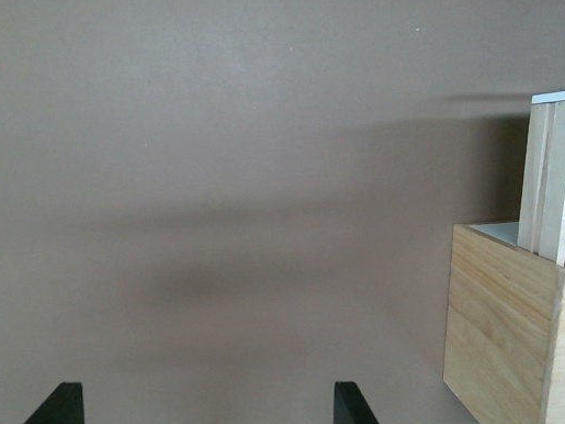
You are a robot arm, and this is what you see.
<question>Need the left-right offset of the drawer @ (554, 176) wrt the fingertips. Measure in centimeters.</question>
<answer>Best guess: 33.8 centimeters to the right.</answer>
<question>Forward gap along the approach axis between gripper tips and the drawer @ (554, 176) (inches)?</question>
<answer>Something like 11.0 inches.</answer>
